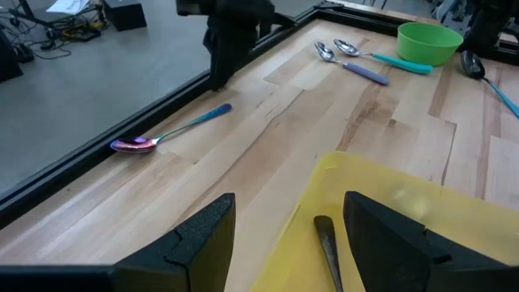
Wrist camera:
Input: Sliding the yellow plate at (488, 227) straight sideways out of the frame, which way is the shorter trip, right or left?
Output: right
Input: Would rotating the camera to the right push the yellow plate at (488, 227) further from the centre of view?
Output: no
